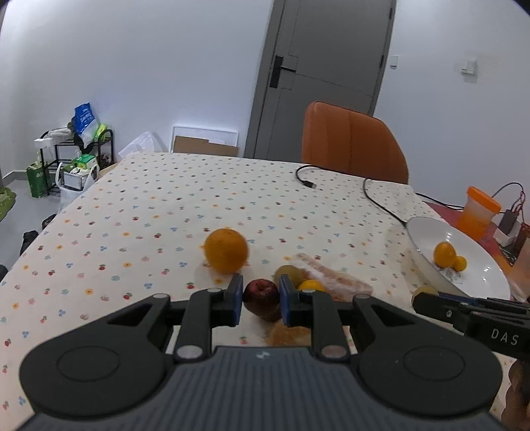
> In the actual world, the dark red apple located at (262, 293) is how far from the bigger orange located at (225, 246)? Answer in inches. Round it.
4 in
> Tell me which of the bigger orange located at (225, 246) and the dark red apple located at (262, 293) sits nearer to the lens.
the dark red apple
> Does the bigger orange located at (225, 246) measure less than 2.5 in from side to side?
yes
